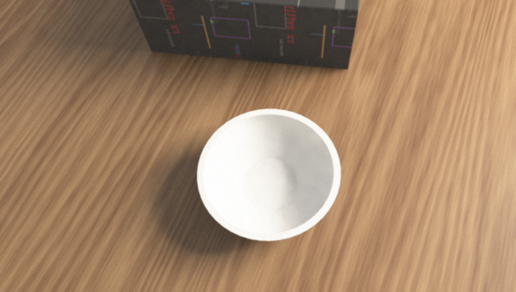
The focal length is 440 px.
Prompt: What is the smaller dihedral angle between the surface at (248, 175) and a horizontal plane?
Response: Approximately 0 degrees.

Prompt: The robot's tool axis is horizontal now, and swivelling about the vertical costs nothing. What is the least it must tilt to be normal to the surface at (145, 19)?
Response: Approximately 0 degrees.

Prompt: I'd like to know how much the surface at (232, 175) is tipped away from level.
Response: Approximately 32 degrees.

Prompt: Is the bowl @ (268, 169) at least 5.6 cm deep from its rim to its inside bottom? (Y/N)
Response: N.

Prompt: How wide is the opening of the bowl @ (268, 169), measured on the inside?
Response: Approximately 9.6 cm.

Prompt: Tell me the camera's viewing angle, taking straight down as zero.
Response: Approximately 28 degrees.

